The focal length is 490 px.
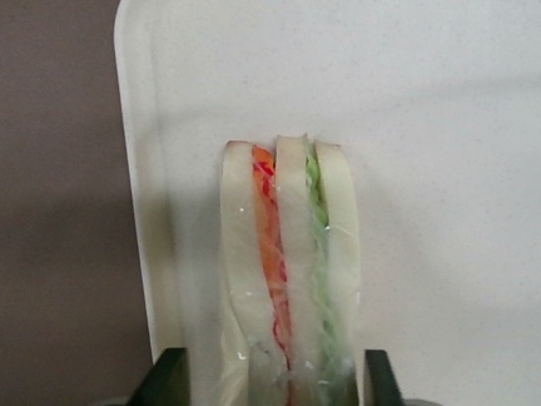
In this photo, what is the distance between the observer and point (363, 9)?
0.190 meters

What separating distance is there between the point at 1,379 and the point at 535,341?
0.250m

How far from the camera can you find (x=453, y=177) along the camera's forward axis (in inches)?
7.76

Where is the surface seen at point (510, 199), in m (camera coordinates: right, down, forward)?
(0.101, -0.001, 0.196)

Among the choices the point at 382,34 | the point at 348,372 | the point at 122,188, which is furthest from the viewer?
the point at 122,188

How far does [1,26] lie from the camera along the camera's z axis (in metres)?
0.211

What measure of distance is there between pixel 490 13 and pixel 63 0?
0.561ft

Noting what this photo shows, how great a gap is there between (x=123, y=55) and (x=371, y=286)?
0.459ft

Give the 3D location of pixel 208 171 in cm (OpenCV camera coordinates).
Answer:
(-2.6, -1.3, 20.8)

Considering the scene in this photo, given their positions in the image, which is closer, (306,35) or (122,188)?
(306,35)

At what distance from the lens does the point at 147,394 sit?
128 mm

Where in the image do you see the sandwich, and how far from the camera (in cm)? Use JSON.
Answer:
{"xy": [286, 321], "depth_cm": 16.2}

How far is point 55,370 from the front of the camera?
0.780ft

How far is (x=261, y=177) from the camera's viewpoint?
0.177 meters

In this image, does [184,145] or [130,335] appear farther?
[130,335]

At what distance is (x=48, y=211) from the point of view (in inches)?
8.79

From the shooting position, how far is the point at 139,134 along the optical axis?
206 mm

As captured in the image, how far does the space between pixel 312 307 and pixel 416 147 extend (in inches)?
3.23
